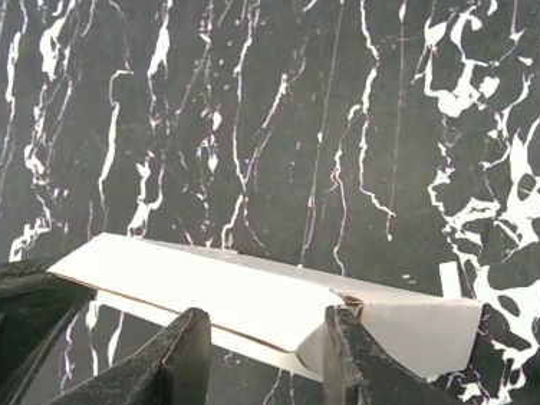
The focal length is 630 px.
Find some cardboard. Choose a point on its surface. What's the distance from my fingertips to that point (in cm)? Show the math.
Where the fingertips would meet: pixel (262, 321), depth ≈ 14.9 cm
Cardboard: pixel (152, 277), depth ≈ 21.4 cm
Forward = object depth − fingertip depth = 21.4 − 14.9 = 6.5 cm
Right of the fingertips ≈ -4.1 cm
Down from the fingertips ≈ -0.7 cm
Distance = √(forward² + right² + down²) = √(6.5² + (-4.1)² + (-0.7)²) = 7.7 cm
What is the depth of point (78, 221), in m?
0.397
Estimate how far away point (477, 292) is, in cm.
23.1
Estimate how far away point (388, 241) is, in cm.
25.5
